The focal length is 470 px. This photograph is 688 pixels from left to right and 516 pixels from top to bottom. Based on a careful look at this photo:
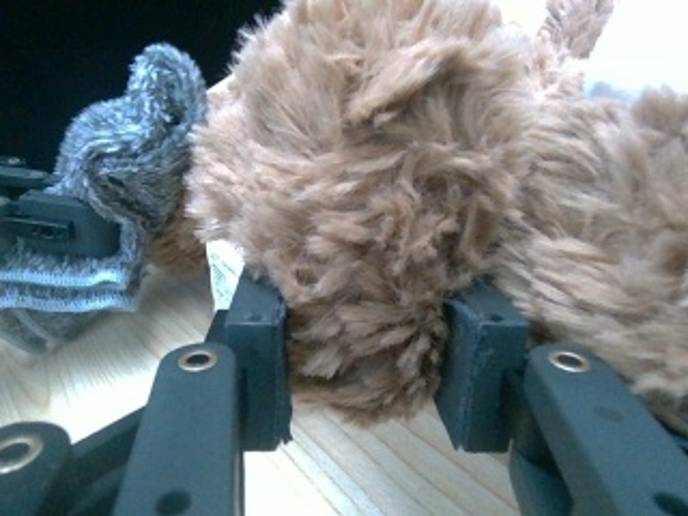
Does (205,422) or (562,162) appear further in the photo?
(562,162)

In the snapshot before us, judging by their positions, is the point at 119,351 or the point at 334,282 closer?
the point at 334,282

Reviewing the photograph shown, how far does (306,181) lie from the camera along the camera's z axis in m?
0.080

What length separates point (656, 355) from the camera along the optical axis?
72 mm

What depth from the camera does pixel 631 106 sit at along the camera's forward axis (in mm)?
79

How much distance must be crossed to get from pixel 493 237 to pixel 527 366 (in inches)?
0.94

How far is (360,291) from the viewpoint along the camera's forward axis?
81 millimetres

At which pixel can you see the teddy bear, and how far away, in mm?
(398, 181), 79 mm

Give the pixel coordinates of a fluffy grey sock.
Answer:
(125, 175)

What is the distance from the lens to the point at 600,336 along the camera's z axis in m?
0.076

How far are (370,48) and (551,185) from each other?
0.039 metres

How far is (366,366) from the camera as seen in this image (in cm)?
8.5

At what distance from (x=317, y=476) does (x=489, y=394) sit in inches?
3.95

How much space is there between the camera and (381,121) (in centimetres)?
7.7

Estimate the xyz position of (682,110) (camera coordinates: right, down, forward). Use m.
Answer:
(0.051, -0.022, 0.074)

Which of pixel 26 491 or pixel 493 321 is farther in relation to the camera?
pixel 493 321

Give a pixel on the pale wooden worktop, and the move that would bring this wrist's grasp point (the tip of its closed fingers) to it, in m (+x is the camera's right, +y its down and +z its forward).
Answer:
[22, 377], offset (-0.183, 0.061, 0.138)

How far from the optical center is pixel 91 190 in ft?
0.628

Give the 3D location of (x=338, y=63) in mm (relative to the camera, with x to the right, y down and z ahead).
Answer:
(-1, -33, 78)

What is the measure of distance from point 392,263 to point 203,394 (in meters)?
0.038
